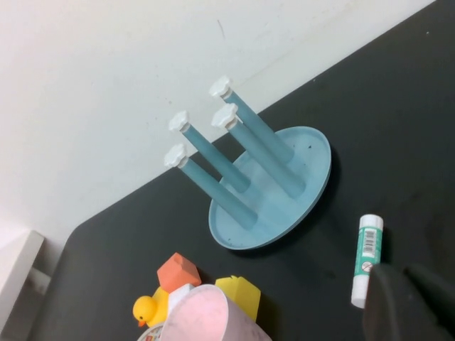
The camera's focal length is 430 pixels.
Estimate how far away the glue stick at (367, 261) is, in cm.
36.2
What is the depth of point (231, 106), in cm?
41.1
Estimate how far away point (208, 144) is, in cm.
49.3
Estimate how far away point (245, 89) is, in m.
0.62
